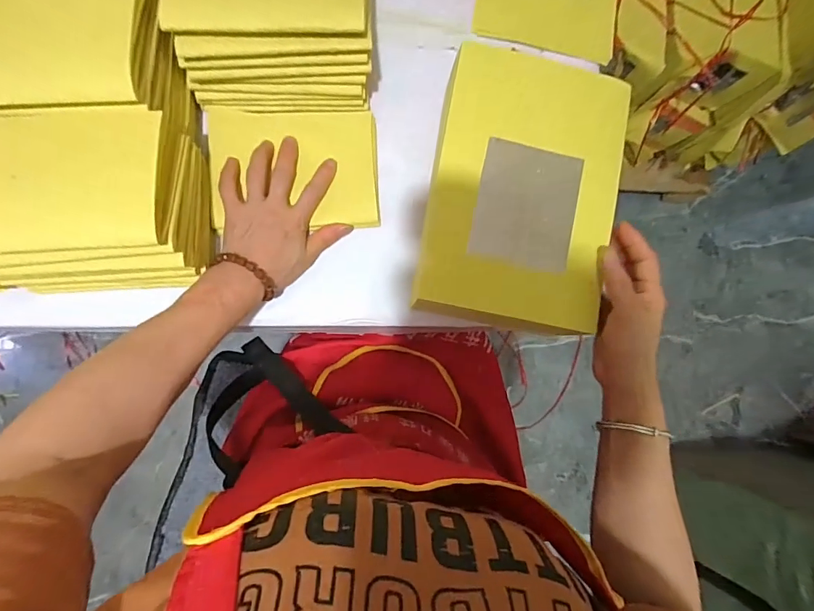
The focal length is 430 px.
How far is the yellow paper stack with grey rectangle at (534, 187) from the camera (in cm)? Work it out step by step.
Endpoints: (543, 56), (497, 325)
Actual size: about 23.7 cm
Size in the image = sqrt((543 - 497)^2 + (325 - 56)^2) = 273 px
Depth = focal length * actual size / size in the image = 430 * 23.7 / 273 = 37.3 cm
